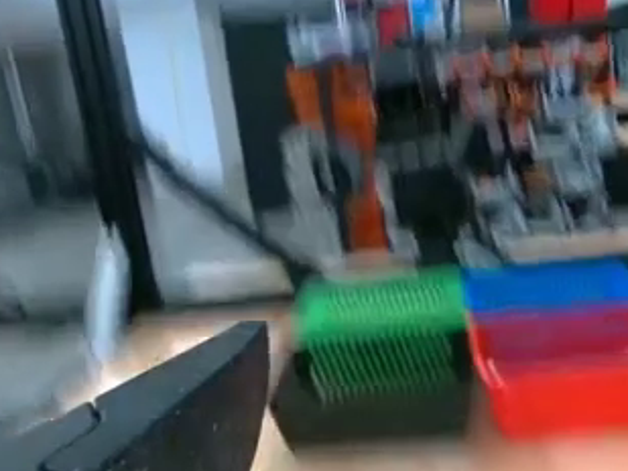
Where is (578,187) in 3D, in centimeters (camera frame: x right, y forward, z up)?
(91.5, 217.7, 16.6)

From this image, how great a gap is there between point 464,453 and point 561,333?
139 mm

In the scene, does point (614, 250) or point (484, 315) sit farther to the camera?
point (614, 250)

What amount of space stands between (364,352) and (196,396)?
468 mm

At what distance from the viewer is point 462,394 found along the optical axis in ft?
1.414

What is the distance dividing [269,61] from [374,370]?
12.894ft

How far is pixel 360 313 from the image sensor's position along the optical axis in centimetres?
58.9

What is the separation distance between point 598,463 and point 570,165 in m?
1.934

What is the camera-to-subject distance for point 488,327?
0.514 metres

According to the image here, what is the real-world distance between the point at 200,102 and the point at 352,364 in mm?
4342

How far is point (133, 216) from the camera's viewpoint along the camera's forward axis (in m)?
0.785

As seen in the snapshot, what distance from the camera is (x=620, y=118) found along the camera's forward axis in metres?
2.386

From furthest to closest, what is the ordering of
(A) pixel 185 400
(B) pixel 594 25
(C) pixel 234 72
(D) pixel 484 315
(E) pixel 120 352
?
(C) pixel 234 72, (B) pixel 594 25, (E) pixel 120 352, (D) pixel 484 315, (A) pixel 185 400

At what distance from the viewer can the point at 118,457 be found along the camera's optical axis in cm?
6.7

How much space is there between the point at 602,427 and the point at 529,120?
1.916 meters

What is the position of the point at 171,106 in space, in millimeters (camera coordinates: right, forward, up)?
(-964, 4769, 896)

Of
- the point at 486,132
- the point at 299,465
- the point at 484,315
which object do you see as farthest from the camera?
the point at 486,132

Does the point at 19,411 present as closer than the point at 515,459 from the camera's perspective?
No

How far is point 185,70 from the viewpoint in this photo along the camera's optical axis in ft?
15.283

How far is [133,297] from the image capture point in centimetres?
80.4

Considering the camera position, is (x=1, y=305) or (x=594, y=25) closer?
(x=1, y=305)

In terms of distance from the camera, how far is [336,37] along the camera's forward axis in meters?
2.787

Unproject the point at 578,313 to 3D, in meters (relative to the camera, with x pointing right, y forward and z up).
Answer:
(0.211, 0.501, -0.063)
